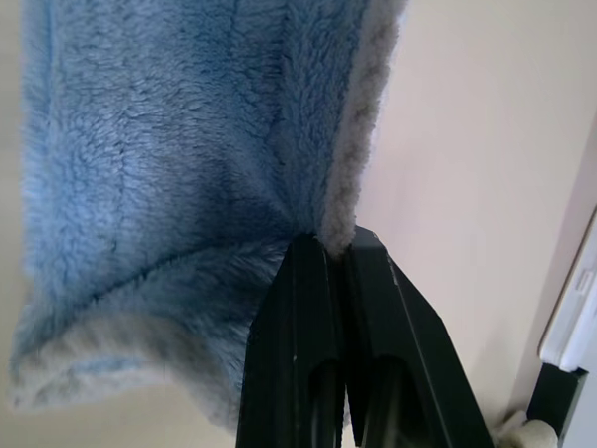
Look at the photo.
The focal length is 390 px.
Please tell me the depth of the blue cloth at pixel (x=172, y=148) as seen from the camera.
~0.091 meters
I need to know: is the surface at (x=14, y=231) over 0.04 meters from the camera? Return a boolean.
true
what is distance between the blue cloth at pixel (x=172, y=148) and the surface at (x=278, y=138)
~0.026 meters
